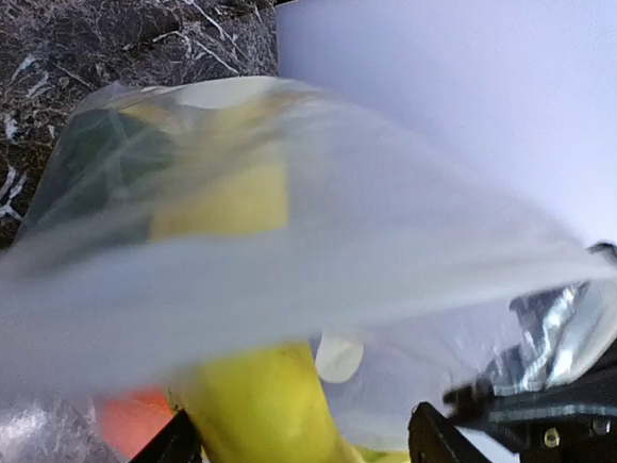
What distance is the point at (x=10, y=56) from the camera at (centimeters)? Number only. 15.1
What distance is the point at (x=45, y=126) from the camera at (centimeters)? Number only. 18.2
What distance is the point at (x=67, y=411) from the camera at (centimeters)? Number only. 18.3
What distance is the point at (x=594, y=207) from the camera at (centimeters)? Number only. 43.4
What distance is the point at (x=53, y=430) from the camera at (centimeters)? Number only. 17.0
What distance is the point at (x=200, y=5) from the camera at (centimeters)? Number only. 33.0
